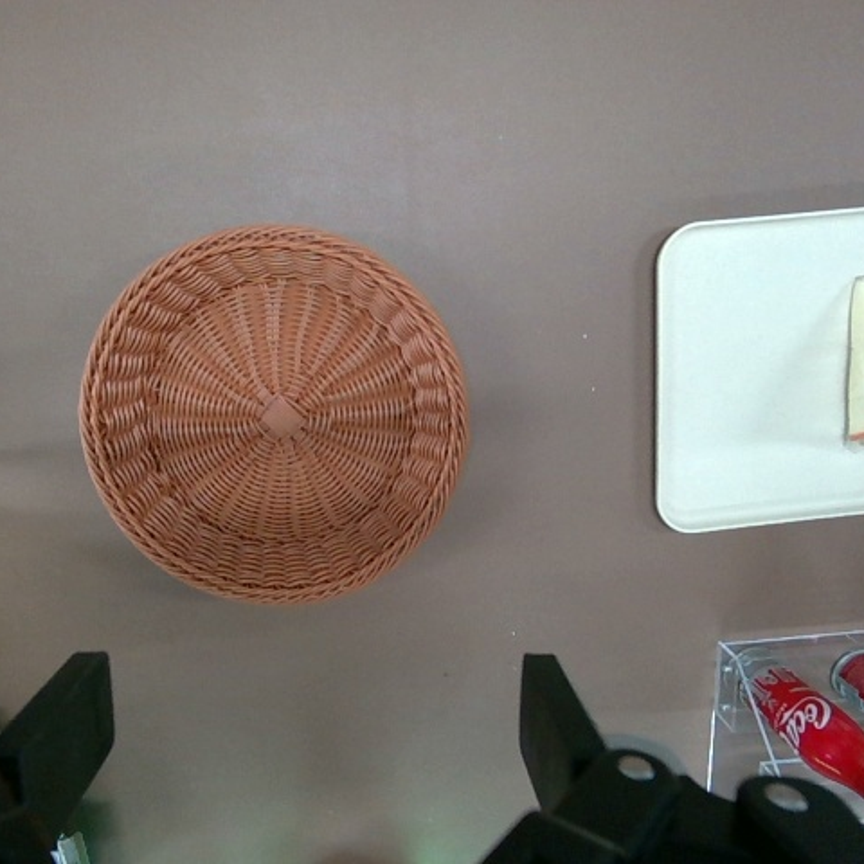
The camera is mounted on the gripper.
Operator: If the end effector travels 30 centimetres straight along where it's pointed, does it stop short of the basket at (x=276, y=409)?
Robot: Yes
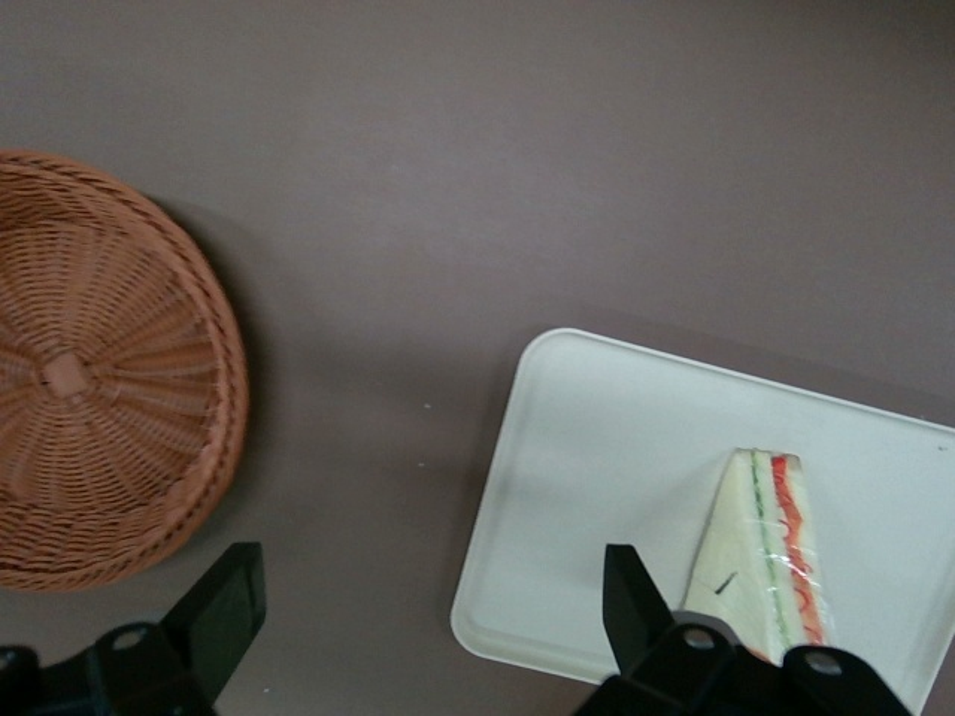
Operator: If the end effector travels 10 centimetres straight along where it's pointed, does it stop short of the basket at (x=105, y=375)?
Robot: Yes
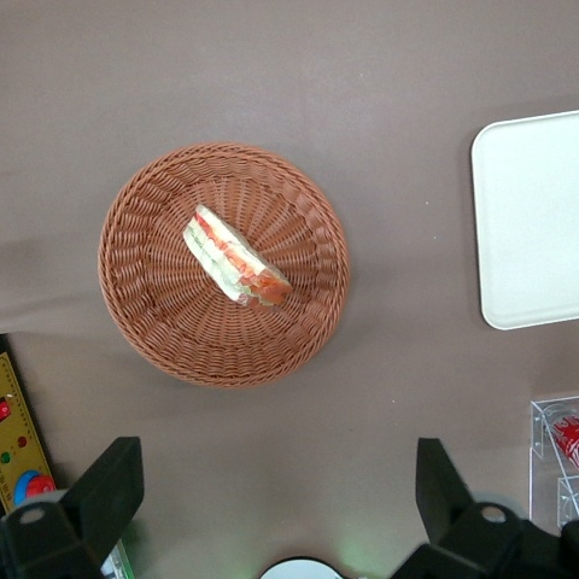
Operator: If the end effector travels 10 centimetres straight along where it's pointed, does it stop short of the sandwich?
Robot: Yes
